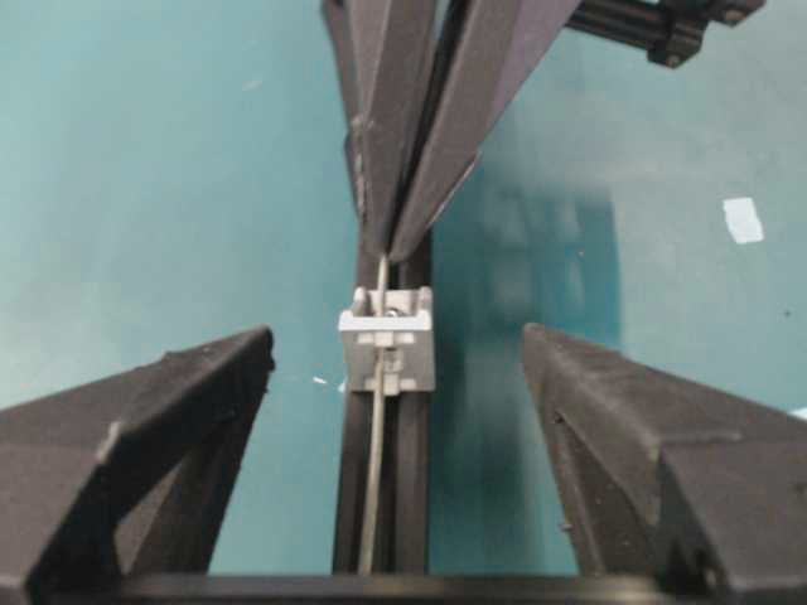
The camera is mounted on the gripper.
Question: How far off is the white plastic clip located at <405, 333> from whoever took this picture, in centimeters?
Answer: 16.8 centimeters

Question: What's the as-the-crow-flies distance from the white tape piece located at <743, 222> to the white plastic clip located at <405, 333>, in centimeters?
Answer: 14.5 centimeters

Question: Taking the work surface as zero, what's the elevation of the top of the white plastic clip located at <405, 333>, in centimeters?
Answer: 6.3 centimeters

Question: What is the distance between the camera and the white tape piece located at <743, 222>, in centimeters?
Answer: 26.0 centimeters

